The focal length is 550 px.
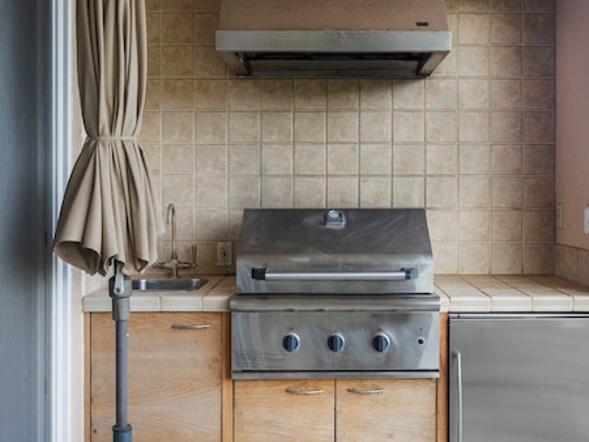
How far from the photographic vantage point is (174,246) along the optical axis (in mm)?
2619

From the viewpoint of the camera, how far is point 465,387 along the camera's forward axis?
2012mm

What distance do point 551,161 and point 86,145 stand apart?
2.01 meters

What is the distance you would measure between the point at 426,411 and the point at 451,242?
835mm

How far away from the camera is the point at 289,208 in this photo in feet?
8.33

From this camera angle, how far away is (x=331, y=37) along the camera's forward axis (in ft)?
6.68

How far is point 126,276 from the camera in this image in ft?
6.08

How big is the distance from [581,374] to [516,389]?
9.7 inches

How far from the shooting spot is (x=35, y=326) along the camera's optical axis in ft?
6.44

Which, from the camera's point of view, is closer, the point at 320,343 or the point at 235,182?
the point at 320,343

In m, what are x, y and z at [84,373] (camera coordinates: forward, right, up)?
(2.12, -0.78, -0.56)

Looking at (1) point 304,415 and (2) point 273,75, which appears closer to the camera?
(1) point 304,415

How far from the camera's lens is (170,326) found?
2.08 meters

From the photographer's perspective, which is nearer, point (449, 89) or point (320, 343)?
point (320, 343)

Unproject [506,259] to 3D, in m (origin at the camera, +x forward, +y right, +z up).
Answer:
(2.55, 1.00, -0.18)

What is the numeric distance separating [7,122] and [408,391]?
5.36 feet

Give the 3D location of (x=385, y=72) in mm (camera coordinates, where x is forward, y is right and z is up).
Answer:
(2433, 413, 669)

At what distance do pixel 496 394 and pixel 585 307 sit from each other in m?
0.46

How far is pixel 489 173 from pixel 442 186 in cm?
23

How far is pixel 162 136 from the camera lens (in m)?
2.59

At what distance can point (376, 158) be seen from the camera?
2.54 metres
